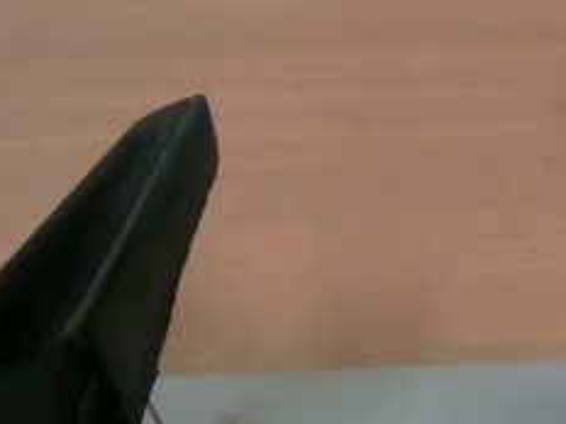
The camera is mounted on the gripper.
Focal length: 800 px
[request] Compute the depth of the surface at 530,247 in camera coordinates.
[a] 1.035 m [b] 0.628 m [c] 0.382 m [d] 1.704 m
[reply] [c] 0.382 m
[request] distance camera the surface at 303,315
[a] 0.185 m [b] 0.764 m [c] 0.376 m [d] 0.091 m
[reply] [c] 0.376 m
[request] How much greater is the camera distance to the surface at 57,93 than to the surface at 411,132?
[a] 0.293 m [b] 0.155 m [c] 0.081 m
[reply] [c] 0.081 m
[request] What distance separates the surface at 257,3 from the camera?
[a] 0.601 m [b] 0.285 m
[reply] [a] 0.601 m
